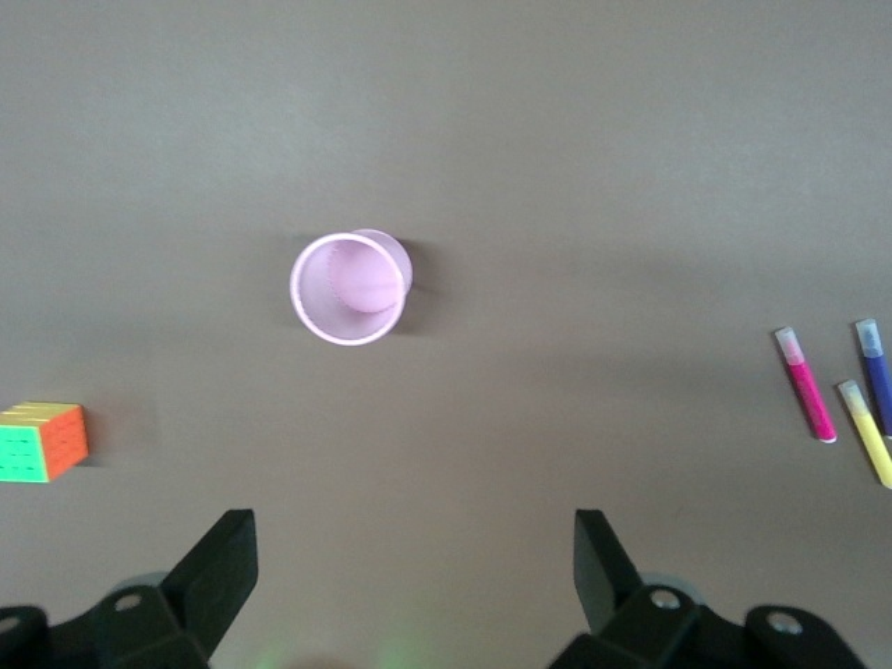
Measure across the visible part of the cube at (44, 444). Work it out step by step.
True span ≈ 8.2 cm
Edge pixels: (44, 403), (44, 481)
Span in pixels = 481 - 403 = 78 px
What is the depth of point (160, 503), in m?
0.60
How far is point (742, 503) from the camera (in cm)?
57.3
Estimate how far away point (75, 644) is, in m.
0.10
